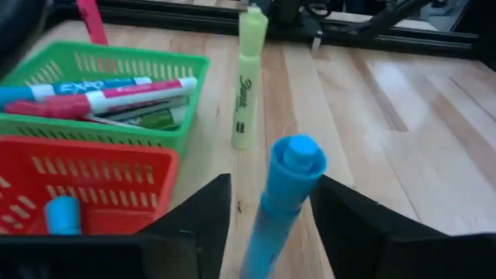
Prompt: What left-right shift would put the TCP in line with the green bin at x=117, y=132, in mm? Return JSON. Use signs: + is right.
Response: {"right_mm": -97}

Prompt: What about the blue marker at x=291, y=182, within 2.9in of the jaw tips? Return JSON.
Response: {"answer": true}

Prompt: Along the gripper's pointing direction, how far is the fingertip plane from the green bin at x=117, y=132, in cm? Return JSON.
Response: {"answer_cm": 5.9}

